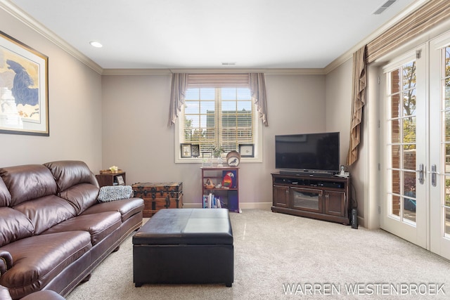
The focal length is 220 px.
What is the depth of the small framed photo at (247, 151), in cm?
462.9
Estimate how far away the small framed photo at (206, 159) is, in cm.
458.2
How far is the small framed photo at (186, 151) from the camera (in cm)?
454.7
